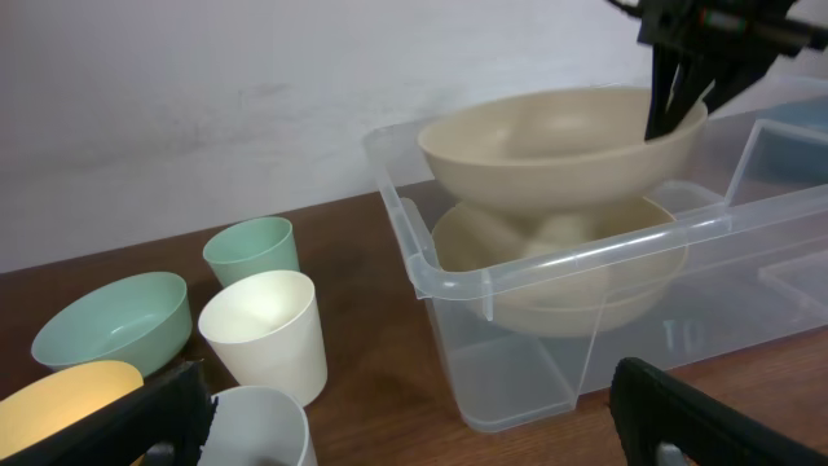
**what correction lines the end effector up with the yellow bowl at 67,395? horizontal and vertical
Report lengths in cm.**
left: 25.2 / down: 16.6

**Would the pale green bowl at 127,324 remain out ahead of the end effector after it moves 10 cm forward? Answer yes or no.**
yes

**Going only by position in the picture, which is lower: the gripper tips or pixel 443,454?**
pixel 443,454

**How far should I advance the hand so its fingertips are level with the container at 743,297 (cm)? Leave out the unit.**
14.4

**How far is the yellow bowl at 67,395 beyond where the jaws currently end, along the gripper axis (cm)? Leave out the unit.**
14.8

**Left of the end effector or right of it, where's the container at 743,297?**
right

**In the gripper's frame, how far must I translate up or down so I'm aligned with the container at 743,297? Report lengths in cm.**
down: 7.7

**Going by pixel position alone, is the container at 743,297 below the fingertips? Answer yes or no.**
no

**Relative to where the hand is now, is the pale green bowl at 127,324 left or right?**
left

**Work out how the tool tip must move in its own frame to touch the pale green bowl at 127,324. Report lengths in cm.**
left: 28.7 / down: 19.1 / forward: 26.1

